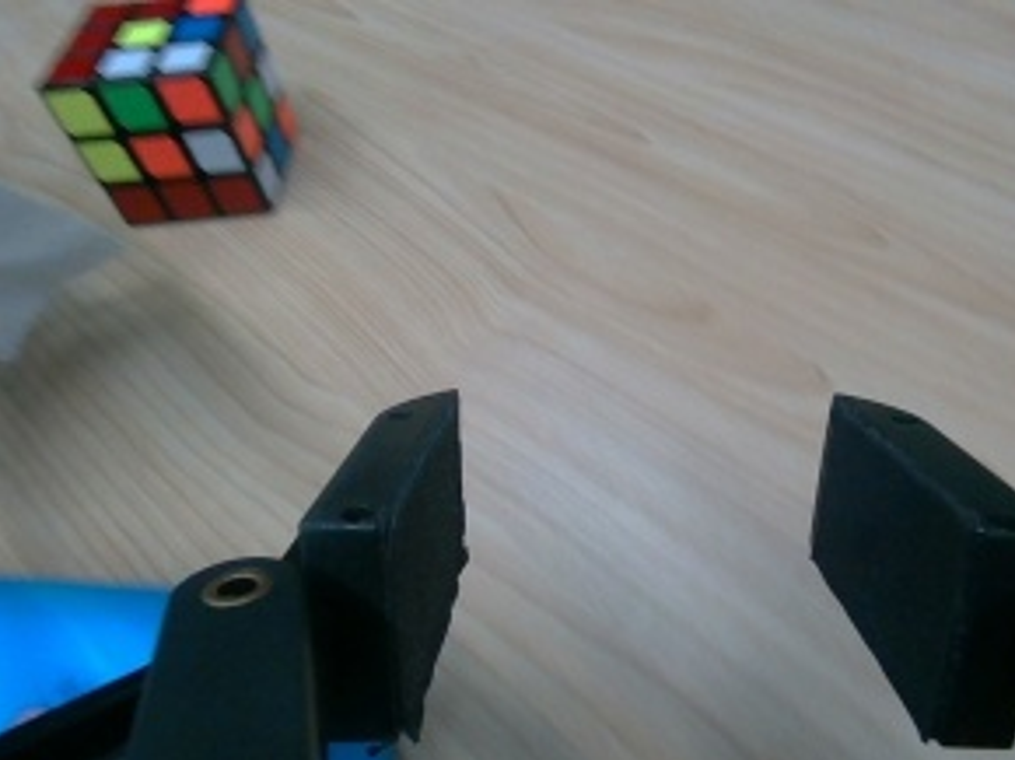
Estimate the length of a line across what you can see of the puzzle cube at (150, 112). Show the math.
True size ≈ 7.8 cm
Endpoints: (56, 121), (286, 100)
Size in the image = √((286 - 56)² + (121 - 100)²) = 231 px
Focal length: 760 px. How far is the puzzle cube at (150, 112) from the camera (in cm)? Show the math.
Depth = focal length · true size / size in the image = 760 · 7.8 / 231 = 25.7 cm
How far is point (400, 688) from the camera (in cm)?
7.5
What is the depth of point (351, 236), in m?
0.269
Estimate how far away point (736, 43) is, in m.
0.327
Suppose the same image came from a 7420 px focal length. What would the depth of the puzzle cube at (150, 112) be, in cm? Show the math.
Depth = focal length · true size / size in the image = 7420 · 7.8 / 231 = 250.5 cm
